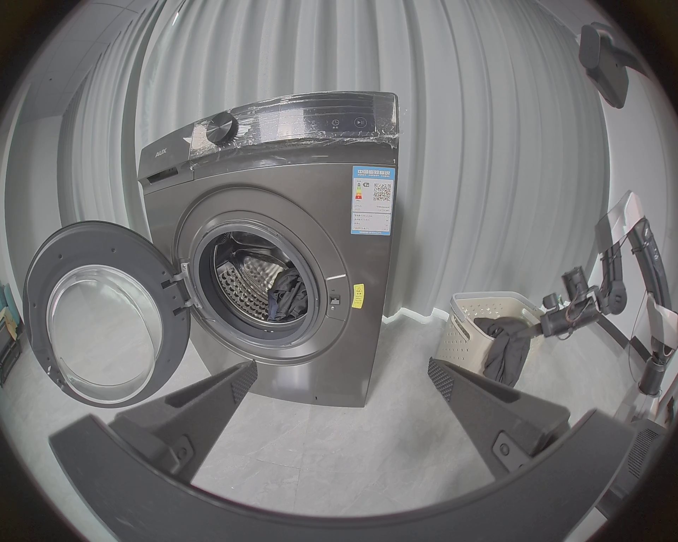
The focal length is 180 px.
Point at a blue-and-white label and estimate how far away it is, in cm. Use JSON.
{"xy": [373, 200], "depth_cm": 27.7}
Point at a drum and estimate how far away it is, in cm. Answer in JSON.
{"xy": [243, 282], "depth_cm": 69.5}
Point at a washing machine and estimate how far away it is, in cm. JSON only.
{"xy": [282, 178], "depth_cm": 27.2}
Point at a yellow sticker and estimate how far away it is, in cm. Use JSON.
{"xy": [359, 295], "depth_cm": 34.9}
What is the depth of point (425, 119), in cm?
65.7
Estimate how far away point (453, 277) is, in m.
0.925
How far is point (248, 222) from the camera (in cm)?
31.7
